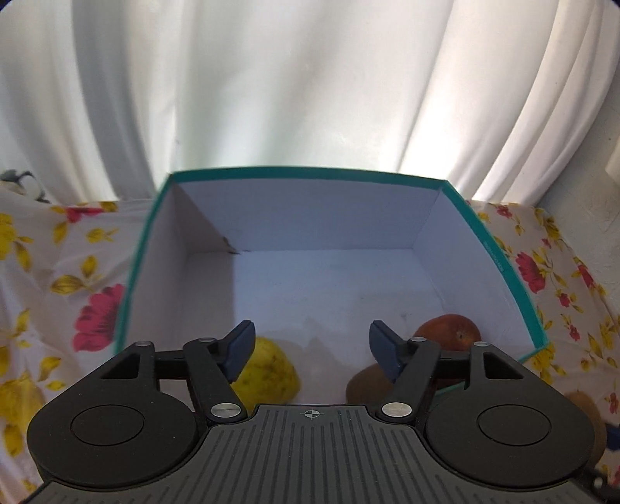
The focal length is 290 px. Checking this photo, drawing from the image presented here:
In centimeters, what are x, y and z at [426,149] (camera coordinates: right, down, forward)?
(17.2, -15.8, 38.6)

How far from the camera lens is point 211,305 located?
26.8cm

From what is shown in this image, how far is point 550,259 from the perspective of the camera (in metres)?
0.400

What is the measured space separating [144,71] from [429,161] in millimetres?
407

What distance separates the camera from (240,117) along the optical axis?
0.305m

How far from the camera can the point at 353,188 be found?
27.8cm

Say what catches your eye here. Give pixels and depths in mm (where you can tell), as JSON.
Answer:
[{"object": "yellow fruit", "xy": [271, 374], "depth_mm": 185}, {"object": "teal box", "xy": [499, 267], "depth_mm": 216}, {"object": "brown kiwi", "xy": [366, 387]}, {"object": "red-brown fruit", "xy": [452, 331], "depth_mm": 218}]

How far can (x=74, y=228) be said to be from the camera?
285mm

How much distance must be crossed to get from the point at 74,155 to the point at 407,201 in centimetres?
46.7

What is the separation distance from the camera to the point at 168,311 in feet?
0.749

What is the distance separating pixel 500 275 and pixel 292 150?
284 millimetres

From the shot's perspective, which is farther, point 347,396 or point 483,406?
point 347,396

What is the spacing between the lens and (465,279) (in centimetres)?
26.4

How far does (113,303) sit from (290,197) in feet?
0.705

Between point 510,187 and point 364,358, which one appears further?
point 510,187

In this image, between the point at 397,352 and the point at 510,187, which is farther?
the point at 510,187

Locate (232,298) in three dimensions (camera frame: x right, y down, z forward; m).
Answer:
(-0.077, 0.042, 0.278)

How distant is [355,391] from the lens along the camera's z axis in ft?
0.721
